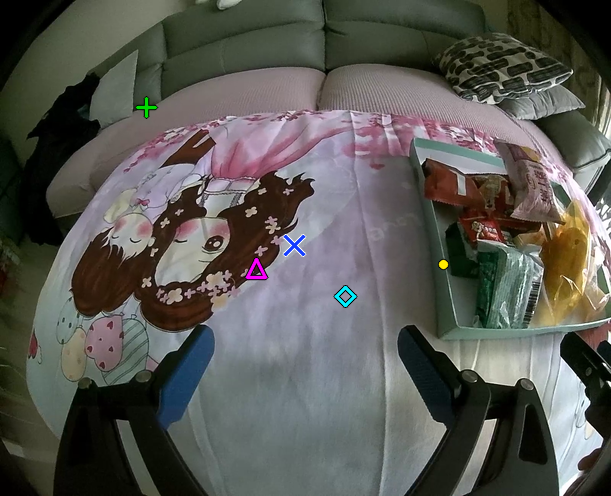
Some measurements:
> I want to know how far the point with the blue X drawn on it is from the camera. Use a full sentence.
The camera's distance to the point with the blue X drawn on it comes out to 7.9 inches.
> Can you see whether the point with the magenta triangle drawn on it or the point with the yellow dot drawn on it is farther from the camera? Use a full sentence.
Comparing the point with the magenta triangle drawn on it with the point with the yellow dot drawn on it, the object at greater depth is the point with the magenta triangle drawn on it.
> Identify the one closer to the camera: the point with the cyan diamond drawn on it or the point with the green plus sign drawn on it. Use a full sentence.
Out of the point with the cyan diamond drawn on it and the point with the green plus sign drawn on it, closest to the camera is the point with the cyan diamond drawn on it.
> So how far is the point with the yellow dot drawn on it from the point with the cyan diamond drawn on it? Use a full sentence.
In the real scene, the point with the yellow dot drawn on it and the point with the cyan diamond drawn on it are separated by 3.0 inches, point to point.
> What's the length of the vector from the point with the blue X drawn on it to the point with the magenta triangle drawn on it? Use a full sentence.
The distance from the point with the blue X drawn on it to the point with the magenta triangle drawn on it is 1.5 inches.
